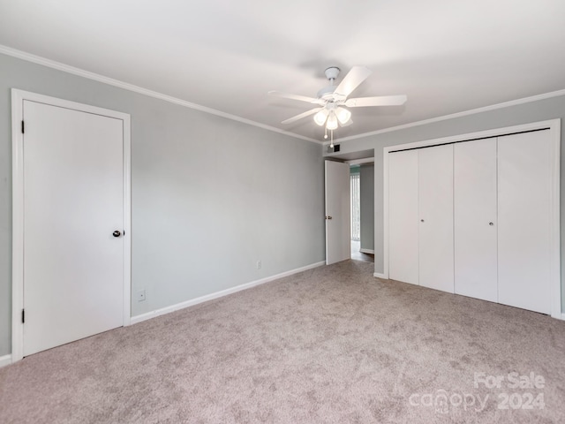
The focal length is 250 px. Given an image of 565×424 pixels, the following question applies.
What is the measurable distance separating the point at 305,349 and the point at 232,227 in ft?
5.87

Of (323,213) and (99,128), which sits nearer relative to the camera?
(99,128)

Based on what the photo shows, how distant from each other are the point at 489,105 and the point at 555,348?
2552 mm

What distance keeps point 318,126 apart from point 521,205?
2.63 metres

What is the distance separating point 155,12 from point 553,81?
3.45 meters

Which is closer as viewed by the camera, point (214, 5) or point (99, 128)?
point (214, 5)

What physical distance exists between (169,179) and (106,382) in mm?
1839

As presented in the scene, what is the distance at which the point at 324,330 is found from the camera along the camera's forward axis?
2.40 meters

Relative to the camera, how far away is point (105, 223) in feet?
7.70

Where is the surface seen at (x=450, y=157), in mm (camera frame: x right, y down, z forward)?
(2222, -717, 3324)

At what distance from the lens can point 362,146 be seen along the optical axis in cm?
416

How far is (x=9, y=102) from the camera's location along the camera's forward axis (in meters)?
1.92

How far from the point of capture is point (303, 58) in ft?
6.44

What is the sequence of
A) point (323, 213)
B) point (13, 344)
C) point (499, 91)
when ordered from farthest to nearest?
1. point (323, 213)
2. point (499, 91)
3. point (13, 344)

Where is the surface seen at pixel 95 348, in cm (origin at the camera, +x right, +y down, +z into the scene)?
(-157, 115, 211)

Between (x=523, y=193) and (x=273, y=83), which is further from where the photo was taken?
(x=523, y=193)

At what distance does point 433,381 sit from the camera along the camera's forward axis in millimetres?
1713

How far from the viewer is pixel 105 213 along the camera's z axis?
2344 mm

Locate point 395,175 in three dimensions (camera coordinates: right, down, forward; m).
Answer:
(1.71, -0.56, 3.83)

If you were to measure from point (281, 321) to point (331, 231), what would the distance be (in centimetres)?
252

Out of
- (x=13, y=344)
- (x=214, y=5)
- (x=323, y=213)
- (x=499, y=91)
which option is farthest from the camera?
(x=323, y=213)

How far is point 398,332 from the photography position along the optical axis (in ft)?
7.69

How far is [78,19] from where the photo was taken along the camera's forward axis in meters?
1.59
